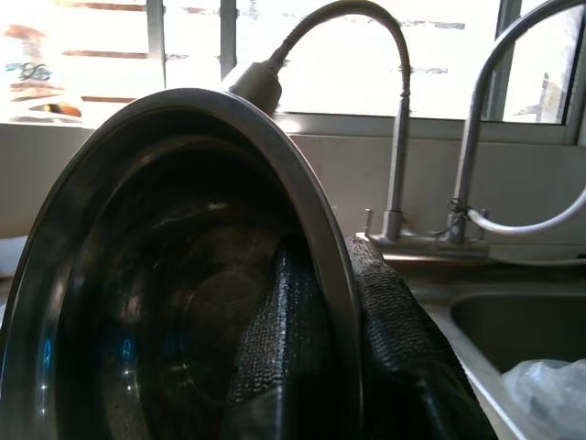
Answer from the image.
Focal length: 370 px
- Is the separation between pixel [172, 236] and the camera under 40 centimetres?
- Yes
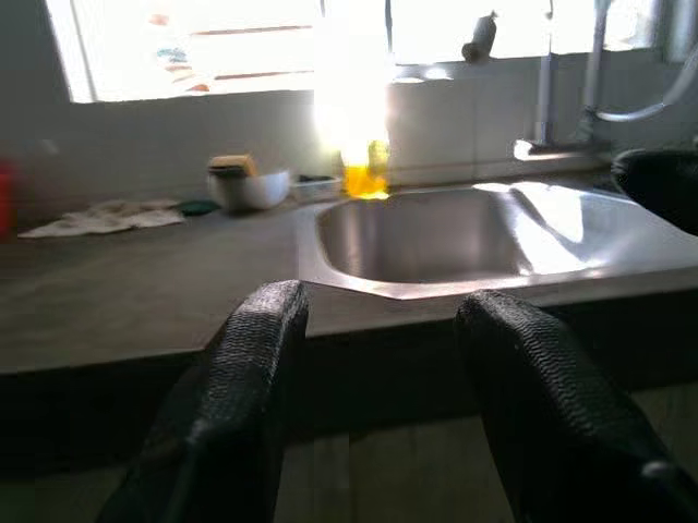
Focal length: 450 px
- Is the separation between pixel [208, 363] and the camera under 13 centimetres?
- Yes
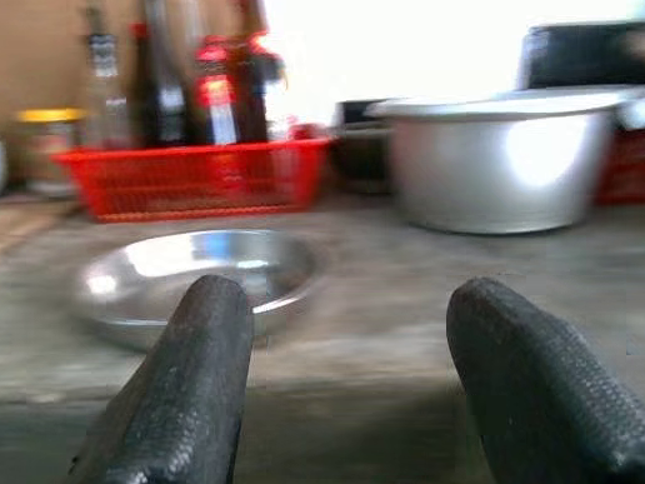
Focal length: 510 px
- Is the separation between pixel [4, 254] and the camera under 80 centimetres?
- Yes
